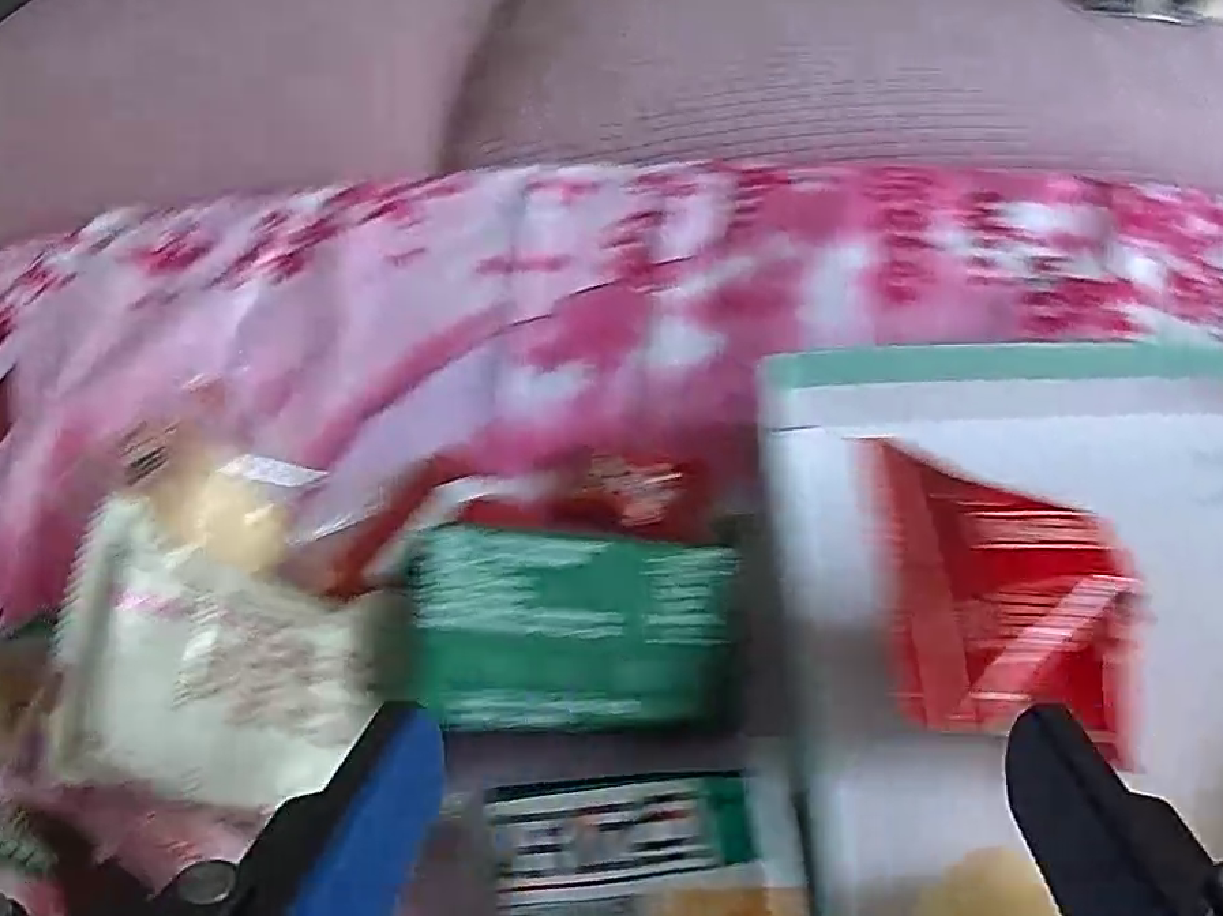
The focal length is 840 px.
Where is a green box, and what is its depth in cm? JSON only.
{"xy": [529, 626], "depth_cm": 16.7}
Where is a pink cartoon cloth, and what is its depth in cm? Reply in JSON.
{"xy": [514, 318], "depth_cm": 26.7}
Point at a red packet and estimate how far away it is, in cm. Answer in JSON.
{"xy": [1013, 608], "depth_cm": 15.6}
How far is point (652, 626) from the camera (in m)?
0.179
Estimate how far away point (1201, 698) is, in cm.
19.5
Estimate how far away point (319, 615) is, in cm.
16.2
